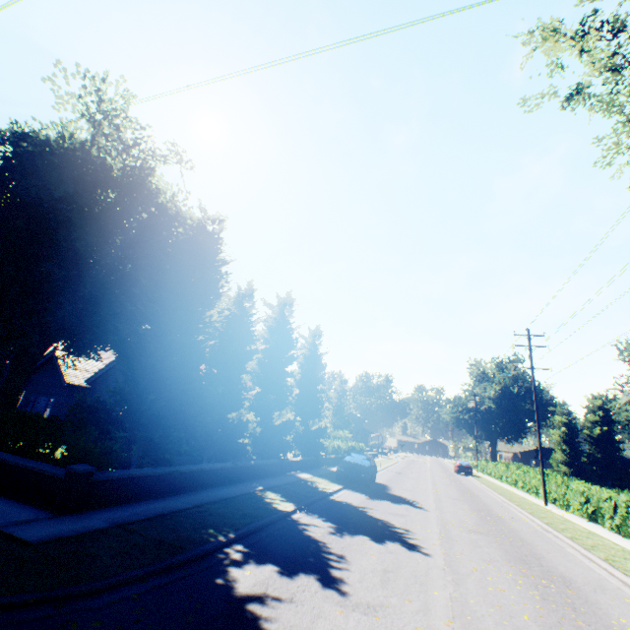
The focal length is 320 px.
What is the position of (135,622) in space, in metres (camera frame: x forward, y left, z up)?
(3.83, 2.18, -3.74)

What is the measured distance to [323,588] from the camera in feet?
17.8

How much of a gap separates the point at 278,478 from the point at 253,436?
2831 mm

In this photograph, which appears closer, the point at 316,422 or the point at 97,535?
the point at 97,535

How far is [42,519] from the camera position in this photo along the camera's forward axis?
6.34 meters

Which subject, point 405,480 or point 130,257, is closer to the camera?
point 130,257

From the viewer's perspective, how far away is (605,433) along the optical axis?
45.8 metres

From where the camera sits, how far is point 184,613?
414 centimetres

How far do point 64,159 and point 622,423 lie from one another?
279 feet

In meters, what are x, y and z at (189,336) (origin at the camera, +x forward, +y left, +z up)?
(12.09, 4.82, -0.81)

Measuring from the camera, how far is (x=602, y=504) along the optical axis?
15406 mm

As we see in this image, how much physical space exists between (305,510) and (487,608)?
18.8ft

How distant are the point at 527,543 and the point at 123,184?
19505 mm

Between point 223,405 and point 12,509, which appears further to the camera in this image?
point 223,405

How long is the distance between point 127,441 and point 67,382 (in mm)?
13705

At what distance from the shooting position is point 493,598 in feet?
19.7

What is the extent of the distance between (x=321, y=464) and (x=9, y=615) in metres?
21.9

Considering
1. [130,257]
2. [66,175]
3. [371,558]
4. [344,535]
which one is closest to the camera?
[371,558]

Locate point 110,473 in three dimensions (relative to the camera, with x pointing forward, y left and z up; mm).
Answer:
(7910, 5129, -3992)

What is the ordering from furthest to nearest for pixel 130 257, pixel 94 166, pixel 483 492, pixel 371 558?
pixel 483 492 → pixel 130 257 → pixel 94 166 → pixel 371 558

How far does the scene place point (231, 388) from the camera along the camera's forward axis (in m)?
14.2

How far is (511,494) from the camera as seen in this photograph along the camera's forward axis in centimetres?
2375

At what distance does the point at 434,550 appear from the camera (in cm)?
828
